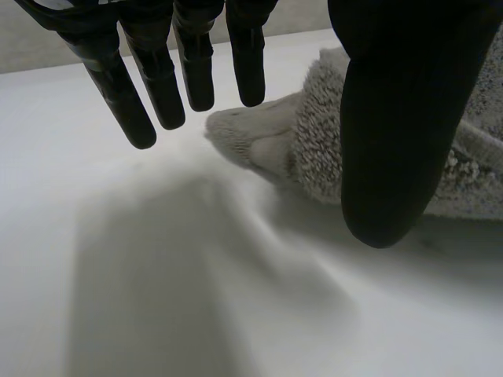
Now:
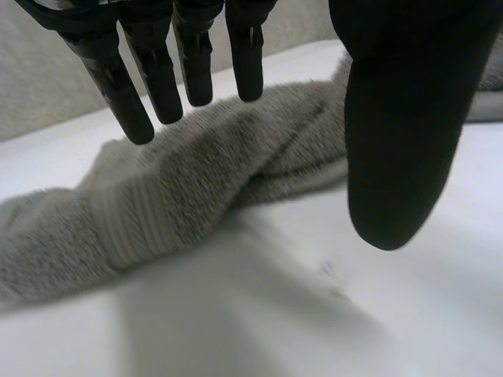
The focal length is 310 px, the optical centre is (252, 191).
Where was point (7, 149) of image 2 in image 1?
[75, 71]
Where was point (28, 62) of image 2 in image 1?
out of view
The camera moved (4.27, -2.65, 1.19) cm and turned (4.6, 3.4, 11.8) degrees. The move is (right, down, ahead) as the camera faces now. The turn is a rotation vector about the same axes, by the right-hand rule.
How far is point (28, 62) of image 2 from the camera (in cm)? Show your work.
Match in image 1: out of view, so can't triangulate
Estimated depth ≈ 57.2 cm
